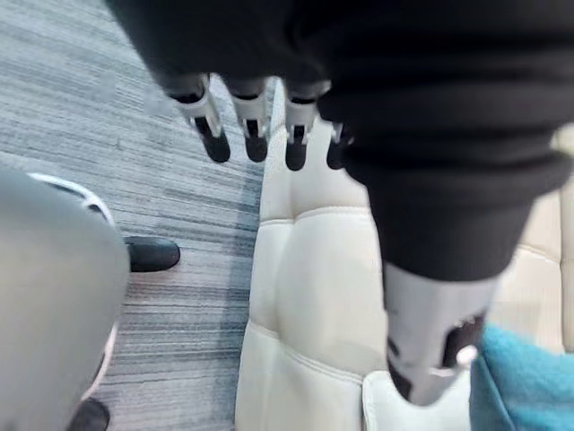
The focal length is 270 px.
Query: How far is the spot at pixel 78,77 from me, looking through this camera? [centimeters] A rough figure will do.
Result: 50 cm
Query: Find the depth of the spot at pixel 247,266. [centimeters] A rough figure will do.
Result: 65 cm
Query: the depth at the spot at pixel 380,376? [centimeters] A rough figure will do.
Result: 29 cm
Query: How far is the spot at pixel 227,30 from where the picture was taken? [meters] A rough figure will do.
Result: 0.06 m
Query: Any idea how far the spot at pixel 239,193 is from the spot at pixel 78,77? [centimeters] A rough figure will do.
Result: 36 cm
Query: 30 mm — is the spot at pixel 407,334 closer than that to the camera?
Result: no
